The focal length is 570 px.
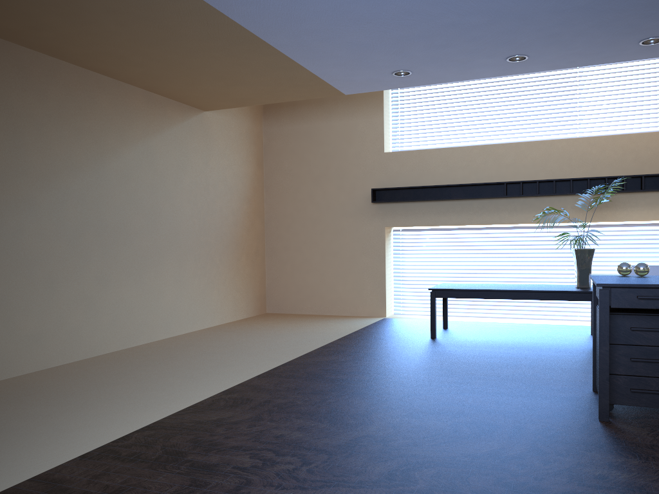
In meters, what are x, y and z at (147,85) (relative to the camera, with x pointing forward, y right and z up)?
(6.60, -2.10, 2.05)

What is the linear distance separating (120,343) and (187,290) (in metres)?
1.35

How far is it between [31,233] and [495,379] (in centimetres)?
441

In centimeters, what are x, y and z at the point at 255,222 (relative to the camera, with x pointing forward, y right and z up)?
(928, -120, 65)

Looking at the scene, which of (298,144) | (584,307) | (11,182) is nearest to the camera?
(11,182)

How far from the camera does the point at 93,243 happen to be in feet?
19.9

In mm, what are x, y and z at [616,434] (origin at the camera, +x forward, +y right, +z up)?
(3420, 1723, -1034)

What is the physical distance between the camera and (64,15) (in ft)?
15.0

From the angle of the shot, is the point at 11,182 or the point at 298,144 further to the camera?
the point at 298,144

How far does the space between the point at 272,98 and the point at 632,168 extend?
4.79 m

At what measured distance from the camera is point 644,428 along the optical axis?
3525 millimetres

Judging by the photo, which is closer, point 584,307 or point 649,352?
point 649,352

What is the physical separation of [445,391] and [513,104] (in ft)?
17.7

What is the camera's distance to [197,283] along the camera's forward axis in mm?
7798

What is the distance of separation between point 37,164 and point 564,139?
21.2 ft

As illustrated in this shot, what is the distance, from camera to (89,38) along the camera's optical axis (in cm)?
509

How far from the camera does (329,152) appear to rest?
9075 mm

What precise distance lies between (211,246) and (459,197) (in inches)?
144

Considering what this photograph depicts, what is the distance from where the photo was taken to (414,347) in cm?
633

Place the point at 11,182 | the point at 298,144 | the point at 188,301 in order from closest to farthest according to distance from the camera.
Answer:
the point at 11,182, the point at 188,301, the point at 298,144

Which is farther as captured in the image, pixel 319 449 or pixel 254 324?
pixel 254 324

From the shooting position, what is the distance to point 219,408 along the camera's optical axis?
13.4 feet

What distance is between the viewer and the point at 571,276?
8138mm
